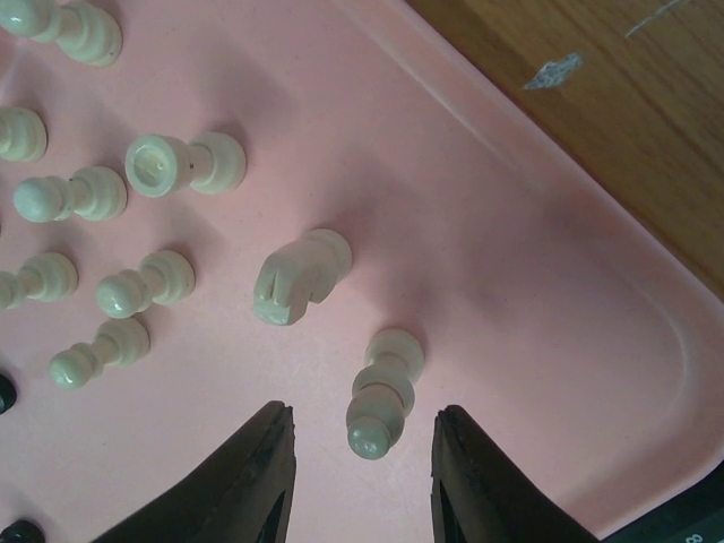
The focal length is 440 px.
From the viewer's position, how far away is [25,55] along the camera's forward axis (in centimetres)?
13.1

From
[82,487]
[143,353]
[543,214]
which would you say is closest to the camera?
[543,214]

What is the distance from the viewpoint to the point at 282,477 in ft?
0.27

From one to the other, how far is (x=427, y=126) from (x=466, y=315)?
5.1 cm

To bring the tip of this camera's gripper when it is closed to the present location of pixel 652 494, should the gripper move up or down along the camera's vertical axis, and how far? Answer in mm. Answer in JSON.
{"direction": "down", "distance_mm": 23}

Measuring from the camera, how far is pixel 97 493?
169 mm

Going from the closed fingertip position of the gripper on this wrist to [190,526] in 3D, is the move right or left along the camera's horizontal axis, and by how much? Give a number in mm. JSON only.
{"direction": "left", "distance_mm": 20}

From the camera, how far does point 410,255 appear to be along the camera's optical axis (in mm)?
120

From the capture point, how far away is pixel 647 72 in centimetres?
10.1

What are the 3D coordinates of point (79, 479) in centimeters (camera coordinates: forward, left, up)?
(16.9, 10.9, -8.1)

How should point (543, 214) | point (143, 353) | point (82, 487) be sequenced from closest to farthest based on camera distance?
point (543, 214) → point (143, 353) → point (82, 487)

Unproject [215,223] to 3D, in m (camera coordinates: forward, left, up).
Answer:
(0.131, 0.043, 0.014)

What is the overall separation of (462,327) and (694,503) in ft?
0.23

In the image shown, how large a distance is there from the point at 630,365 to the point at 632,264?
0.093 feet

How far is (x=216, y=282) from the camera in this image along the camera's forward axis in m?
0.14

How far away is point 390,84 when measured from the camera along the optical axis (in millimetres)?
110

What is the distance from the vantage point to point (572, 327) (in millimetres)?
115

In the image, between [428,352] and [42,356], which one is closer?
[428,352]

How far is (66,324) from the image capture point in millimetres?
152

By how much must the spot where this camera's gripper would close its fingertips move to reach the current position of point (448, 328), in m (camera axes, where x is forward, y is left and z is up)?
(0.027, -0.023, 0.018)

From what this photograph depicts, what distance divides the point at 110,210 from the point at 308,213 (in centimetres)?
6.0

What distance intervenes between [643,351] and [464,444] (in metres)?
0.07

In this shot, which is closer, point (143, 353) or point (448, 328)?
point (448, 328)

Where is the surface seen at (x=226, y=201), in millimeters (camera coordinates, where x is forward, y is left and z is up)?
(128, 39, 20)

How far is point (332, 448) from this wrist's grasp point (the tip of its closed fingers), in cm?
5.2

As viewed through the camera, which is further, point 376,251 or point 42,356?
point 42,356

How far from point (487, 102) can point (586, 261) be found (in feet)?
0.15
